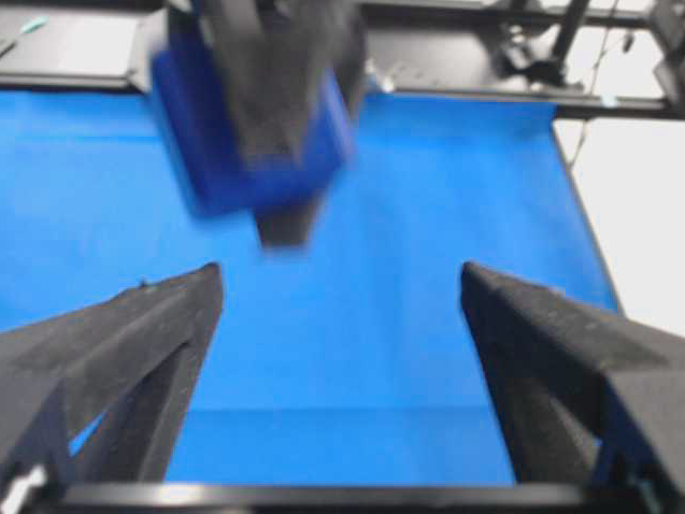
distance the spot at (293, 353) to the spot at (679, 434) (mm)	425
distance the spot at (548, 23) to the spot at (550, 43) (mm)	39
distance the spot at (279, 465) to the spot at (585, 155) (mm)	427
the spot at (585, 155) z distance from camera (mm)	671
the spot at (550, 43)/the spot at (679, 434) farther from lens	spot at (550, 43)
more distant: the spot at (548, 23) or the spot at (79, 159)	spot at (548, 23)
